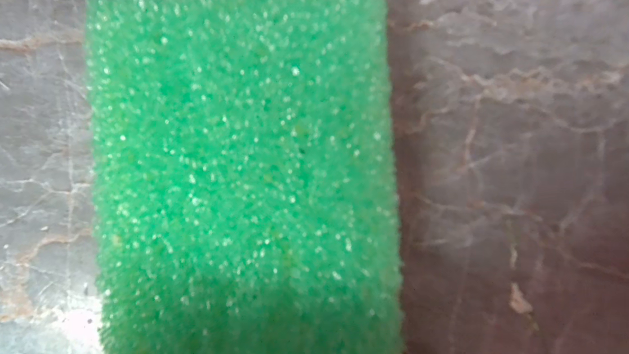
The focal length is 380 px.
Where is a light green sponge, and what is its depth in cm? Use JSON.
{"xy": [242, 182], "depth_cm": 8.2}
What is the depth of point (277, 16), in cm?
8.2
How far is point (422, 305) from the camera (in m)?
0.10
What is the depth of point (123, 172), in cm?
8.6
